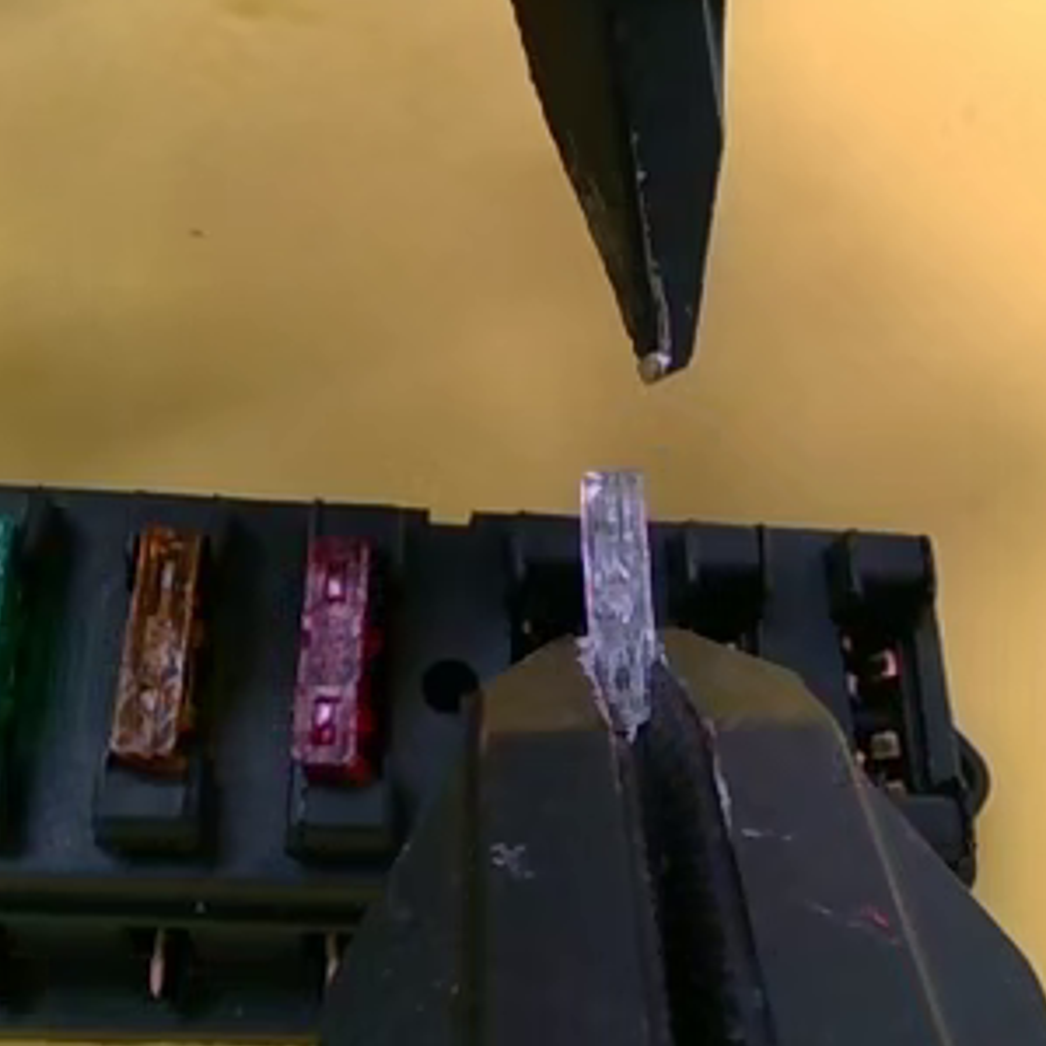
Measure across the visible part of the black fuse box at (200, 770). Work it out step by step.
Actual size ~ 5.0 cm
Edges: (187, 1036), (215, 501)
Size in pixels = sqrt((215 - 187)**2 + (1036 - 501)**2) = 536 px
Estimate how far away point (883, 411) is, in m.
0.169
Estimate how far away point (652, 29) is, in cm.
11.5
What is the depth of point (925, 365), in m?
0.173
